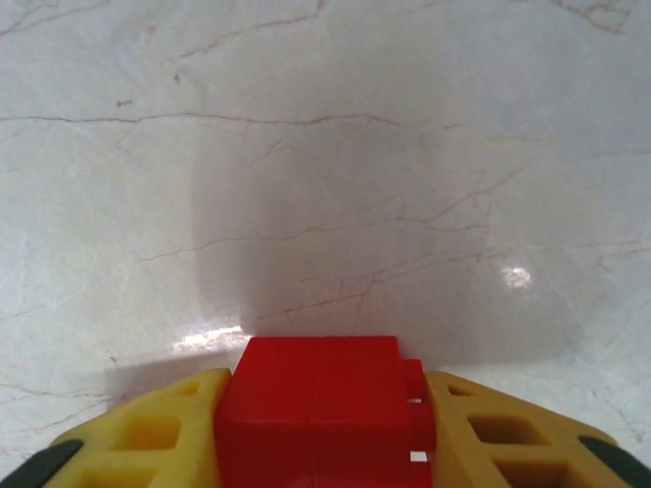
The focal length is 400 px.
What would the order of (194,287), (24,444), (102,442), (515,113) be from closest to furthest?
(102,442)
(515,113)
(194,287)
(24,444)

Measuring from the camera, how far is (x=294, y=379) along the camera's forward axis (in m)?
0.085

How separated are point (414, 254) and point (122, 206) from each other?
7.3 cm

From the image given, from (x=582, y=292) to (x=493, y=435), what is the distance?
44 mm

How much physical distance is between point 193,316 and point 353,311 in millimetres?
43

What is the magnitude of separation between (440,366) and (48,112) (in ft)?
0.379

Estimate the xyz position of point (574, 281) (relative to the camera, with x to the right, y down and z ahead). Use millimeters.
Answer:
(59, 8, 92)

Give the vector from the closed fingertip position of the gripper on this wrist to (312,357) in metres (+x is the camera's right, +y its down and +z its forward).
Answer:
(-0.003, -0.009, 0.001)

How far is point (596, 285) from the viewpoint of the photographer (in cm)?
9.2

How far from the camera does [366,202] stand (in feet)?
0.303

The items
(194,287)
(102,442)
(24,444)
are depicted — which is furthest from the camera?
(24,444)

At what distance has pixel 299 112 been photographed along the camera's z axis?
88 millimetres

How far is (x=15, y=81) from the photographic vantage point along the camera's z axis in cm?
9.3

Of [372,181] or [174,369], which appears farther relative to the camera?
[174,369]

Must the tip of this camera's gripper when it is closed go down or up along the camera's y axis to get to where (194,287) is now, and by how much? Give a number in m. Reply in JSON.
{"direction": "up", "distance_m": 0.024}

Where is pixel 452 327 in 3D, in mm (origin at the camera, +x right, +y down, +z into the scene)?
(33, 21, 100)

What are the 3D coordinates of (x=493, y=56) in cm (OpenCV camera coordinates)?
(3.5, -3.8, 8.0)

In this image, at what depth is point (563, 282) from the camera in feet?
0.304

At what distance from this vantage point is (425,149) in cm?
8.7

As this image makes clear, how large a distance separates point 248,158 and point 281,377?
0.050 metres

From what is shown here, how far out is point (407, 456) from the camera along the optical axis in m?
0.072

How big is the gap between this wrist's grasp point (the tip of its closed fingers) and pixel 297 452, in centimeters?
2.1

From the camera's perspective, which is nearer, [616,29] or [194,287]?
[616,29]

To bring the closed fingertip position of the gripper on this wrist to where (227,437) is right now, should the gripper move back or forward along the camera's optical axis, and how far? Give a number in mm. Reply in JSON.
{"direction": "back", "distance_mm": 29}

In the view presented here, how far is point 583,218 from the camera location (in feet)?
0.287

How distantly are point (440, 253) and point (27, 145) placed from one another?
10.4cm
